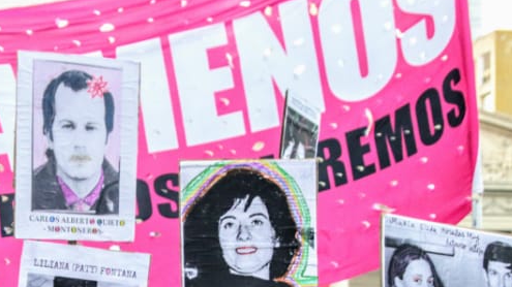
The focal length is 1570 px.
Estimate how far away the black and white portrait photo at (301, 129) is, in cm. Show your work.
Endpoints: (291, 92), (287, 160)
Real size: about 20.2 cm
Size in the image = sqrt((291 - 287)^2 + (160 - 92)^2) = 68 px
Depth = focal length * real size / size in the image = 1570 * 20.2 / 68 = 466.4 cm
